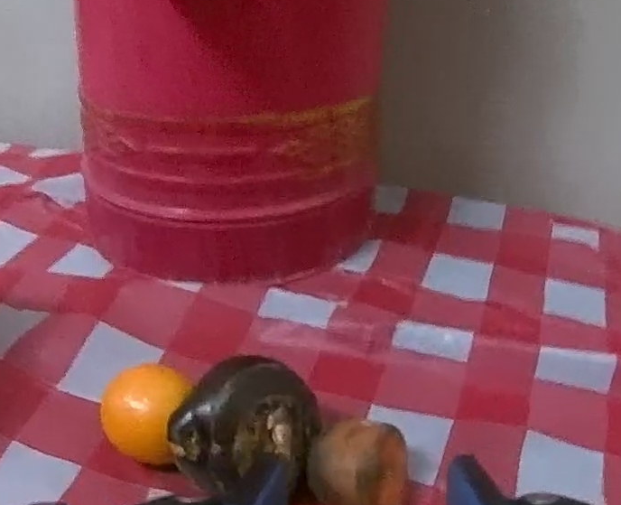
Compare the depth of pixel (482, 123) and pixel (282, 444). Which is farther?
pixel (482, 123)
What's the range from the camera to pixel (90, 206)?
12.6 in
Calculate the distance from pixel (231, 254) to pixel (432, 464).
5.1 in
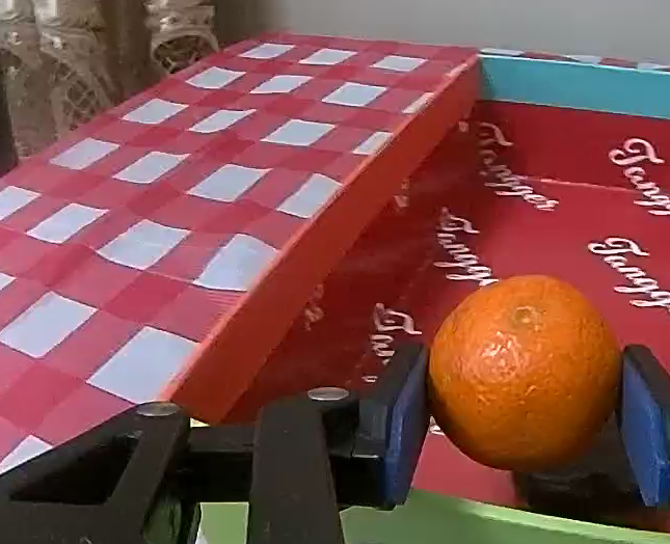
Compare the depth of pixel (307, 491) and pixel (365, 474). Which is farther?
pixel (365, 474)
What's the range from the camera to pixel (617, 368)?
5.3 in
Calculate the distance from pixel (307, 491) to pixel (365, 474).
0.9 in
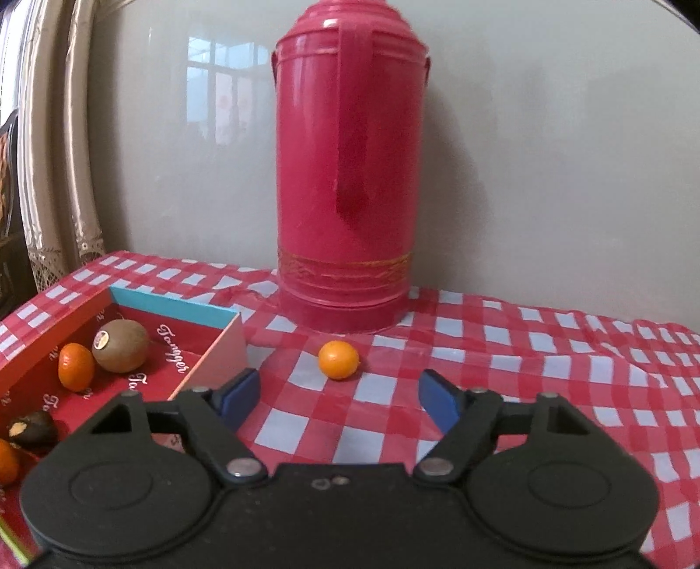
Compare the depth of pixel (355, 33) and pixel (317, 101). Which is farther?
pixel (317, 101)
What's the range from the camera to pixel (456, 210)?
15.3 in
Calculate the distance from pixel (456, 210) to pixel (595, 348).
9.7 in
